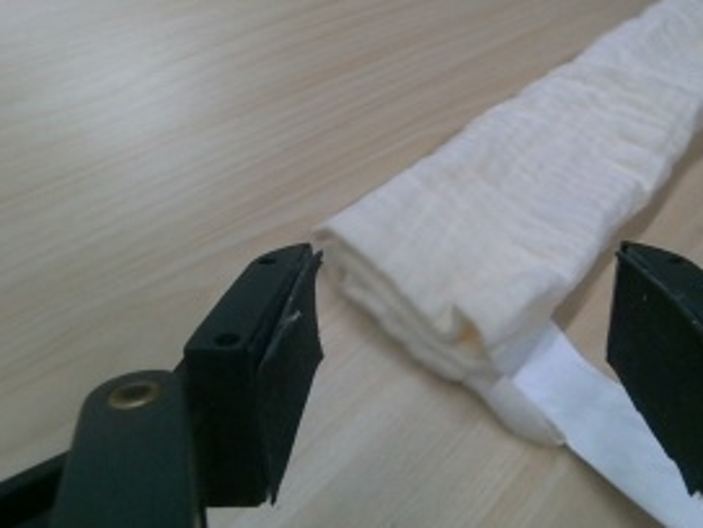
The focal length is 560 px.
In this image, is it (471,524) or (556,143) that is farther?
(556,143)

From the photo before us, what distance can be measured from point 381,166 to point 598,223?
8.8 centimetres

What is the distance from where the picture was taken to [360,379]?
17.1cm

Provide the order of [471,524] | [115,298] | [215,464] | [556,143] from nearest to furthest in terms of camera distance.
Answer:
[215,464], [471,524], [115,298], [556,143]

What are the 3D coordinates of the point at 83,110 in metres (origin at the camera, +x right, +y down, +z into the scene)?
(-0.107, -0.062, 0.235)

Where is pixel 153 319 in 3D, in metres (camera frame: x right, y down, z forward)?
(-0.060, 0.017, 0.180)

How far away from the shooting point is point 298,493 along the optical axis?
0.15m

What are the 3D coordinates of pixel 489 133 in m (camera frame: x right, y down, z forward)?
(0.053, -0.050, 0.207)

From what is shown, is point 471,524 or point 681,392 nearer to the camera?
point 681,392

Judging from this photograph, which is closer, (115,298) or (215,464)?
(215,464)

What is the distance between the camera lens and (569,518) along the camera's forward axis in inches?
5.87

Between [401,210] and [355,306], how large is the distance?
3.5 centimetres

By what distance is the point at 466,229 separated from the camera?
18.2 cm

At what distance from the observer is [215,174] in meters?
0.22

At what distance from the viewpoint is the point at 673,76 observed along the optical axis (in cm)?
24.3

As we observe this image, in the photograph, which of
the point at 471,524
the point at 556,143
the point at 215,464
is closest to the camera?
the point at 215,464

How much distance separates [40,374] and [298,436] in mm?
75

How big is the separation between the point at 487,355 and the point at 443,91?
0.15 meters

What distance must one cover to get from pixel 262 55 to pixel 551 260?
17.1cm

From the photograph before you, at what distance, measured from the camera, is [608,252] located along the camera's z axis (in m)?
0.21

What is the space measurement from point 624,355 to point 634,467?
0.09 m

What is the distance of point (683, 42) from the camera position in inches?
10.37

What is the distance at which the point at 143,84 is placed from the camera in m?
0.25
